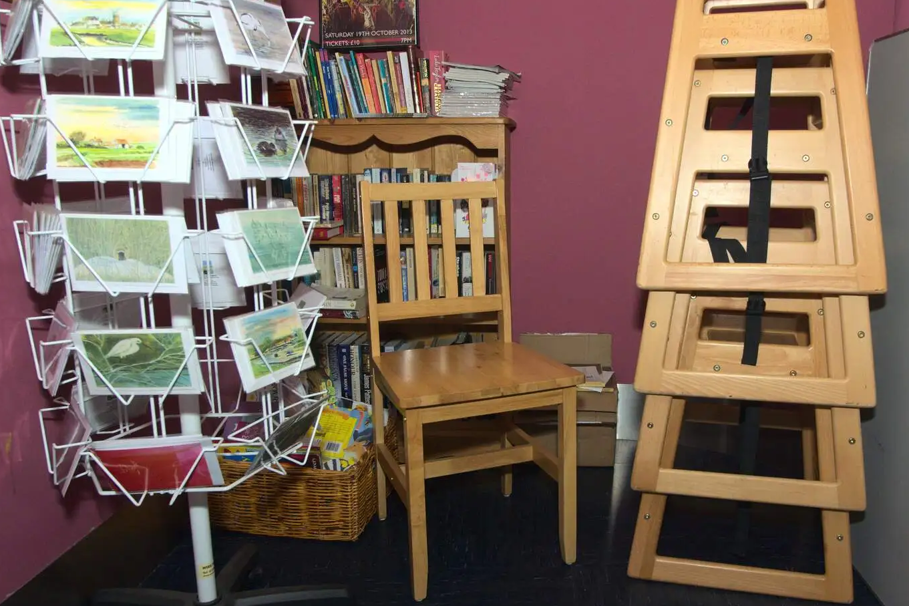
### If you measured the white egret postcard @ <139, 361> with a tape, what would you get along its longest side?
16.3 cm

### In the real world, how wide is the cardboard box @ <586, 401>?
31.1 cm

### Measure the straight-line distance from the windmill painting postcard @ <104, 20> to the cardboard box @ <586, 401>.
124.9 cm

